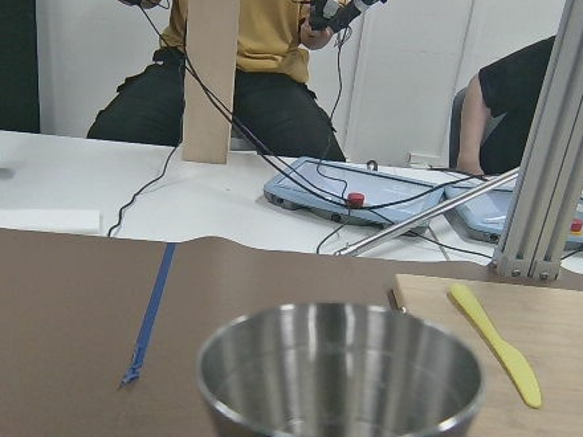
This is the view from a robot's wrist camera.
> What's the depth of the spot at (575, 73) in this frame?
about 60.4cm
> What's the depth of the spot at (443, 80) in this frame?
about 255.4cm
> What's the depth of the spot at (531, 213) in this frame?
about 66.0cm
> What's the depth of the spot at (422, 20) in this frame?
about 245.5cm
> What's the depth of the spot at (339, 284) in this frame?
about 64.1cm
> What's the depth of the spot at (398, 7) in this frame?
about 243.2cm
